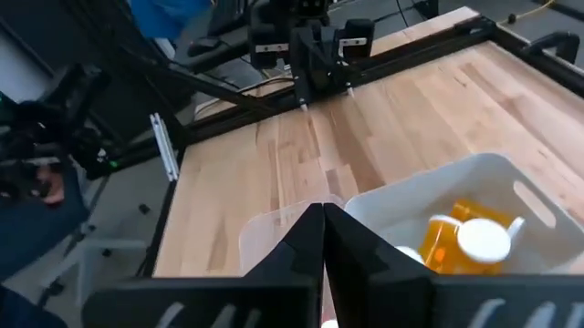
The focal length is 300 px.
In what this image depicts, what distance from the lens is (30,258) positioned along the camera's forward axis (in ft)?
3.924

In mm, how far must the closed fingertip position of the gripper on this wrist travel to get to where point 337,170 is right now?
403

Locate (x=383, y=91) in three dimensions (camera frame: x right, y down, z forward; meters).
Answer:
(0.178, -0.154, 0.618)

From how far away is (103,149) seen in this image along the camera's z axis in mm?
747

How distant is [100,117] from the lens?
2.423m

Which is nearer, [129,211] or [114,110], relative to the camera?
[129,211]

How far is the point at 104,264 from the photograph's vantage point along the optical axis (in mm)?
1676

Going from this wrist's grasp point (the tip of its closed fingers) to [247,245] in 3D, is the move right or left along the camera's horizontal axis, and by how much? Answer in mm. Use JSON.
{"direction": "left", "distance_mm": 75}

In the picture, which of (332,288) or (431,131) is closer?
(332,288)

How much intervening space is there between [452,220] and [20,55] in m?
2.847

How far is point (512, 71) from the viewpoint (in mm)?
535

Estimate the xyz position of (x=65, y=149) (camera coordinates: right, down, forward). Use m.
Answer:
(-0.528, -0.035, 0.661)

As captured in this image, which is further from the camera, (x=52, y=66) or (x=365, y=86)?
(x=52, y=66)

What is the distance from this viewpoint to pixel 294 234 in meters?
0.077

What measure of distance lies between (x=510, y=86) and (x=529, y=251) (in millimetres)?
322

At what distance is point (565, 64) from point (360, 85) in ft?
1.148

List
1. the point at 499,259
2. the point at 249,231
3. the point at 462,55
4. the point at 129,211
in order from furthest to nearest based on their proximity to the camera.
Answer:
the point at 129,211, the point at 462,55, the point at 249,231, the point at 499,259

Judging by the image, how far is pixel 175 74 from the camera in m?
0.604

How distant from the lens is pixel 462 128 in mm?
483

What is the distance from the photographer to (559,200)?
357mm

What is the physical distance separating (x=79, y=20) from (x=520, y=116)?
29.72 inches

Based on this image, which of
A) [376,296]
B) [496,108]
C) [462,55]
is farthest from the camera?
[462,55]

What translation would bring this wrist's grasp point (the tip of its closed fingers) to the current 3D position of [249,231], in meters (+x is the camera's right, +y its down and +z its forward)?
(-0.073, 0.067, 0.270)

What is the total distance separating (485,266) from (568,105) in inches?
13.09

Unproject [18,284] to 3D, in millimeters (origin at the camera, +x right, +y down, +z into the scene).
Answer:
(-1595, 682, 1668)

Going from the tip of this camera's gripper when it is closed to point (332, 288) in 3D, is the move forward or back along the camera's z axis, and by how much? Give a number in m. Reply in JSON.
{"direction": "back", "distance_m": 0.019}

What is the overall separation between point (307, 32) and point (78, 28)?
42.3cm
